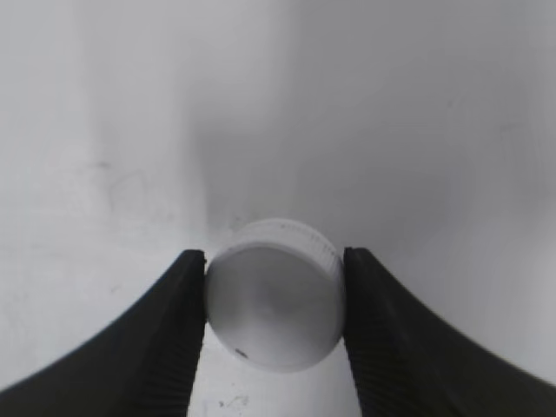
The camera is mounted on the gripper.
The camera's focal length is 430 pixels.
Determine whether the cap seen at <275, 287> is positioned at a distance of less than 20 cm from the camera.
Yes.
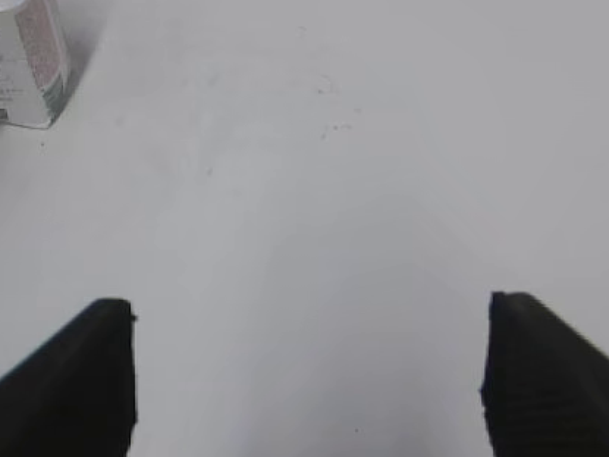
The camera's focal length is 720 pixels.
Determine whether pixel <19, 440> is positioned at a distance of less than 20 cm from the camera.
Yes.
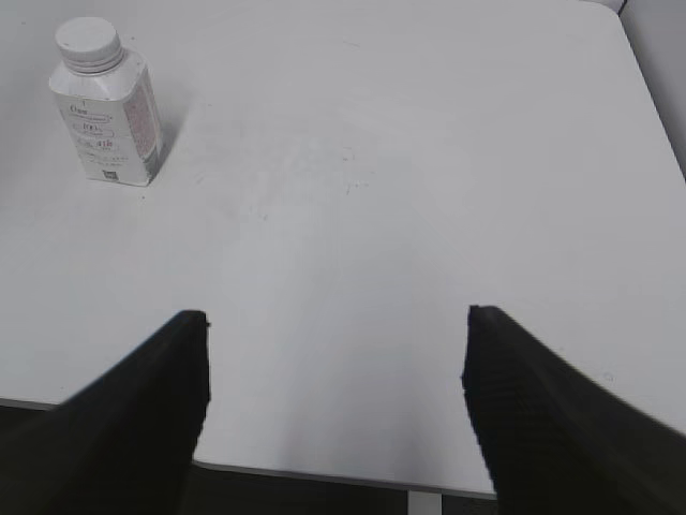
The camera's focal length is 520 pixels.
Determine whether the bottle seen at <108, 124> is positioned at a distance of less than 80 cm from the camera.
Yes.
